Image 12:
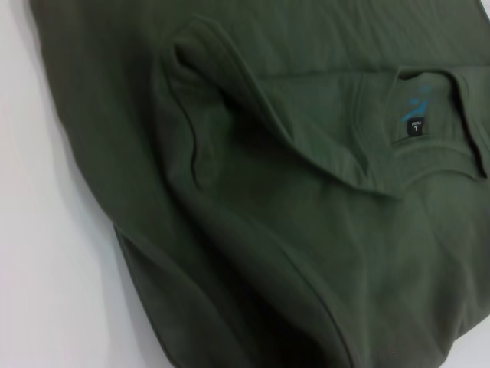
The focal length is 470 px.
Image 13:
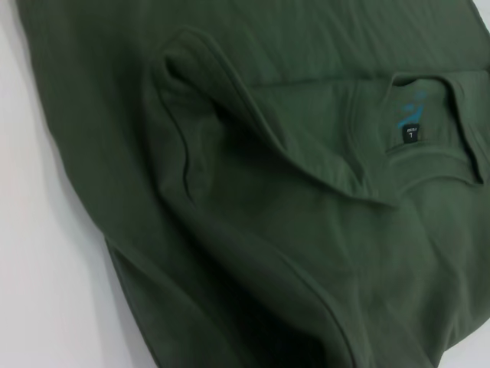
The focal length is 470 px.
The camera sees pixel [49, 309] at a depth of 7.1 in.
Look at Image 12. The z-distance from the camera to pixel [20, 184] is 7.2 in.
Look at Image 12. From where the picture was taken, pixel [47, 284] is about 7.0 in away.
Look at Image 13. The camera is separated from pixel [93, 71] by 8.8 in.
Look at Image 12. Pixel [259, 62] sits 10.8 in from the camera.
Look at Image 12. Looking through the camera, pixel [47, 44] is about 8.0 in away.
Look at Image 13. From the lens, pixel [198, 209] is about 8.7 in away.
